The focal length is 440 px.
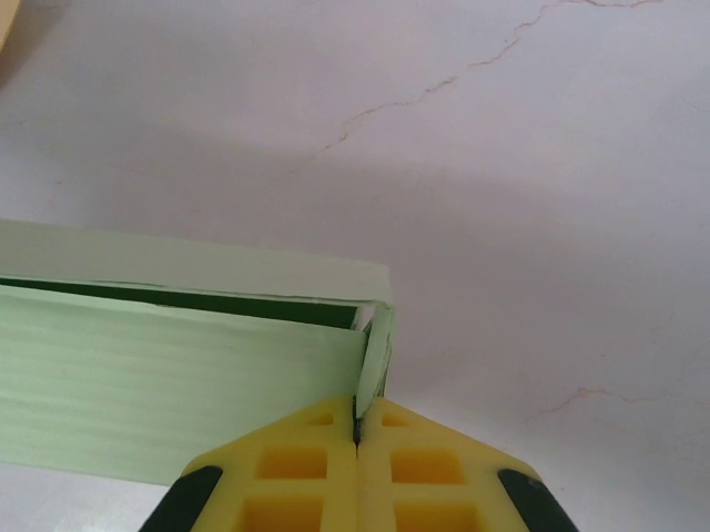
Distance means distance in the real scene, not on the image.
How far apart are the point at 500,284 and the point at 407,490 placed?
0.158 meters

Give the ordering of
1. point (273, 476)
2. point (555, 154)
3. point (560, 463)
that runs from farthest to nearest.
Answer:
point (555, 154) > point (560, 463) > point (273, 476)

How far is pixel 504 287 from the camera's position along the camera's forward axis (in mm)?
203

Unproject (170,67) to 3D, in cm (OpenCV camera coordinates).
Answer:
(-9.8, -10.7, 23.2)

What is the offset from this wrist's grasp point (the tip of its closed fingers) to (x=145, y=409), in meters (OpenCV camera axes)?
(-0.052, 0.002, 0.013)

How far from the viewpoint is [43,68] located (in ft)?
0.763

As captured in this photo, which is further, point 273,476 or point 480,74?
point 480,74

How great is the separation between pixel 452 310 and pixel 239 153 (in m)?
0.130

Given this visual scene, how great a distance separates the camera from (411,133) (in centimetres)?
22.2

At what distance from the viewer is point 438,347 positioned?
196 mm

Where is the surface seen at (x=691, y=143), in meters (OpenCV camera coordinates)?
(0.173, -0.063, 0.220)

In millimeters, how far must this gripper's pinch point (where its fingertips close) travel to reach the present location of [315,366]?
15

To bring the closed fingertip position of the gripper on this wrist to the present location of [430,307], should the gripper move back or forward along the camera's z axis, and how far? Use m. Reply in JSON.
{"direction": "forward", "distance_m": 0.106}

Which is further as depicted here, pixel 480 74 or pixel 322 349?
pixel 480 74

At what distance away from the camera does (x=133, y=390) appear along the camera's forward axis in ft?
0.344

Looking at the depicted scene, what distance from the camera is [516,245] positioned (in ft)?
0.681

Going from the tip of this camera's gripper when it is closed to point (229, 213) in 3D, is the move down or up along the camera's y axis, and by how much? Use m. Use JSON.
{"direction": "up", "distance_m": 0.059}

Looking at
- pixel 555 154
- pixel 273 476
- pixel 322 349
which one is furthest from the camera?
pixel 555 154

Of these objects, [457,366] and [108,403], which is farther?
[457,366]

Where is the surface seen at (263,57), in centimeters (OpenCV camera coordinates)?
(-4.8, -11.3, 23.4)

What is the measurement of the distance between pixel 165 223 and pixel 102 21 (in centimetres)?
12.8

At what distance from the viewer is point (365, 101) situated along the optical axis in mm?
227

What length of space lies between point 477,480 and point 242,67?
0.232 metres

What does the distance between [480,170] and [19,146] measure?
0.771 ft

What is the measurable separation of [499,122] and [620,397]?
0.142 metres

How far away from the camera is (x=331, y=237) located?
20.9 cm

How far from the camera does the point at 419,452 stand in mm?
71
